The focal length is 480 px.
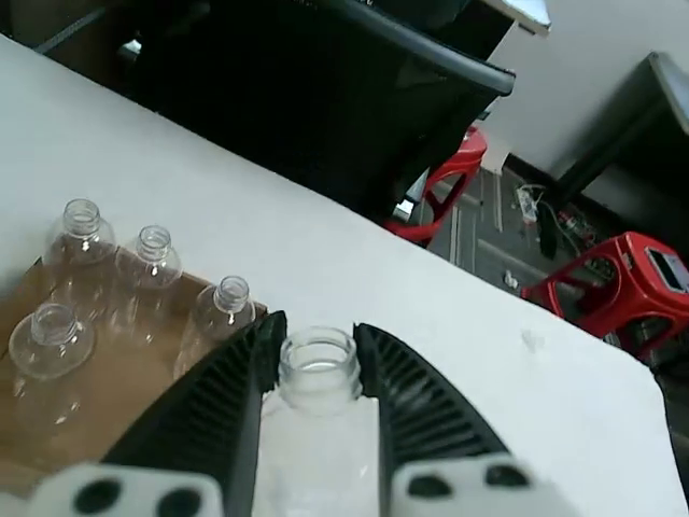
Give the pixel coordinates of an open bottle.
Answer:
[318, 432]

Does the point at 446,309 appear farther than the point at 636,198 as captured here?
No

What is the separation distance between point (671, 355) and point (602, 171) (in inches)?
31.43

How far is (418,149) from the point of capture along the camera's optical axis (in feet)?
2.142

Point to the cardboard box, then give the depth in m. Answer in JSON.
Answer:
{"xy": [120, 381], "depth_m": 0.351}

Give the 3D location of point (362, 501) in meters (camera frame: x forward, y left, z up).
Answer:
(0.374, -0.005, -0.186)

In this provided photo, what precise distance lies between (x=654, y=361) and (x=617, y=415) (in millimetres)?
1274

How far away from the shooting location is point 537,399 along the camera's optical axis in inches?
20.19

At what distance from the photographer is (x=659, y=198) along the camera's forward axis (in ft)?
6.806

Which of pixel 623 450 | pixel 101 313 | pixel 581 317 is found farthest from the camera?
pixel 581 317

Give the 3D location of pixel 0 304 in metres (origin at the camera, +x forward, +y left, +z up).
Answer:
(0.358, 0.262, -0.033)

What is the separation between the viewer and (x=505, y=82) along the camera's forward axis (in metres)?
0.515

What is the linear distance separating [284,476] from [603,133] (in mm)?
2106

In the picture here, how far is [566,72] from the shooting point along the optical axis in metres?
1.903

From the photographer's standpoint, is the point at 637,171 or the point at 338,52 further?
the point at 637,171

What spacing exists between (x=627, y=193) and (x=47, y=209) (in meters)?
2.221

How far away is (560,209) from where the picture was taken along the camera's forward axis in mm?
2188

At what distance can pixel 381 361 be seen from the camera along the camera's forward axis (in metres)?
0.118

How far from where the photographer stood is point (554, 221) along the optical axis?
2.115m

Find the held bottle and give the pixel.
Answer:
(318, 372)
